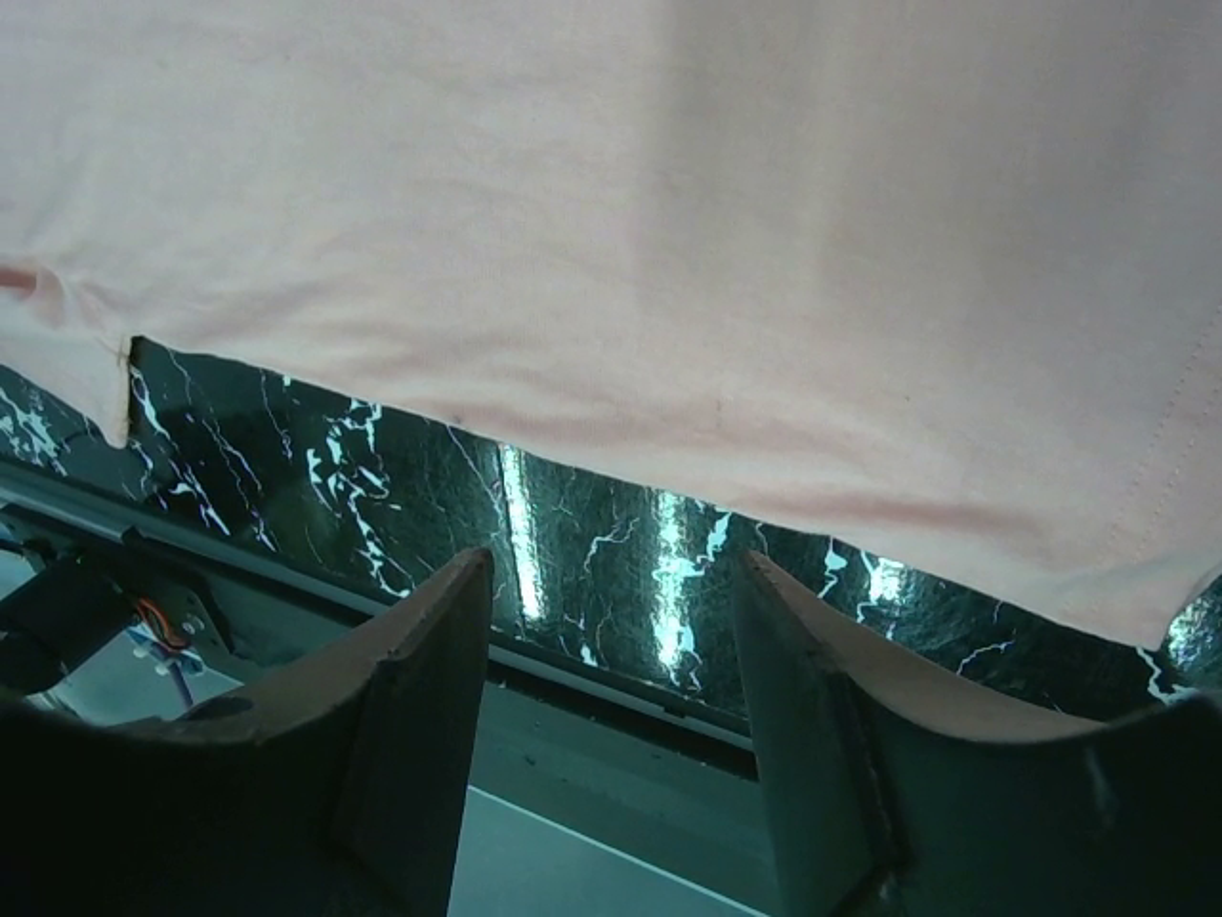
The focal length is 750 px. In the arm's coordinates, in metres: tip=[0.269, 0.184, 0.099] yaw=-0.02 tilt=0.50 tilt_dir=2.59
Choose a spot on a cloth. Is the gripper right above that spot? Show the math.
Cloth: pixel (860, 272)
Spot straight below the gripper: (746, 366)
Offset right in the picture ~ 0.027 m
Offset up in the picture ~ 0.034 m
Picture right, in the arm's axes = (cos(yaw), sin(yaw)) = (cos(-0.02), sin(-0.02)) = (1.000, -0.020)
Picture up, in the arm's axes = (-sin(yaw), cos(yaw)) = (0.020, 1.000)
Move = offset right * picture right + offset up * picture up = 0.027 * (1.000, -0.020) + 0.034 * (0.020, 1.000) = (0.028, 0.033) m
Goal = tip + move = (0.269, 0.184) + (0.028, 0.033) = (0.297, 0.217) m
Distance to move = sqrt(0.028**2 + 0.033**2) = 0.043 m
Lined up (within 0.02 m)? 0.043 >= 0.02, so no
